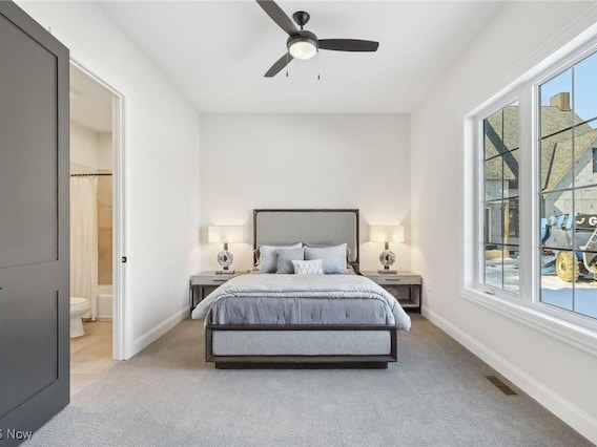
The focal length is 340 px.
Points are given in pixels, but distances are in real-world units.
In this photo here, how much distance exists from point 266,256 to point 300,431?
2.75 metres

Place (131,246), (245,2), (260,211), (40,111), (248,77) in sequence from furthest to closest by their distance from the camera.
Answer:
(260,211) → (248,77) → (131,246) → (245,2) → (40,111)

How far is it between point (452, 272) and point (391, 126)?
2.58m

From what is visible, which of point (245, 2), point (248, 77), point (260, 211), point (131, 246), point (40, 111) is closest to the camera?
point (40, 111)

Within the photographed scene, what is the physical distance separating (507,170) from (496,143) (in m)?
0.32

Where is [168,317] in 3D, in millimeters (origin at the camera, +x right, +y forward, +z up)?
(-1542, 4145, -1121)

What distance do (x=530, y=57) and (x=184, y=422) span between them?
3.34 metres

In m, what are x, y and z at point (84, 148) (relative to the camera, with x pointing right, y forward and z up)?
(-3.00, 4.93, 1.06)

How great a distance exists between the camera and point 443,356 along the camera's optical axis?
124 inches

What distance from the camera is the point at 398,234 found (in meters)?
4.93

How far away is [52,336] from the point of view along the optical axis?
86.0 inches

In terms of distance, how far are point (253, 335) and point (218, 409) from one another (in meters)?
0.73

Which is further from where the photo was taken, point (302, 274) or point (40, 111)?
point (302, 274)

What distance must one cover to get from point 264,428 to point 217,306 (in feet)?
3.87

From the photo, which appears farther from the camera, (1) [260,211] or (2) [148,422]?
(1) [260,211]

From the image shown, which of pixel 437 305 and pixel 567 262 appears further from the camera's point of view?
pixel 437 305

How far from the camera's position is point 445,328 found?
3889 millimetres

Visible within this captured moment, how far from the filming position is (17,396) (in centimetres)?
191

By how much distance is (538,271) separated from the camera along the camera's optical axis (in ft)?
8.12

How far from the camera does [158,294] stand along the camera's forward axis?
3.86m

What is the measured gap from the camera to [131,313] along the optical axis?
3.28 metres

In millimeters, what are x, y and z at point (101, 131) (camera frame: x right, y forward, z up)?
(-2869, 5110, 1341)

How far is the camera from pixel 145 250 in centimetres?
355
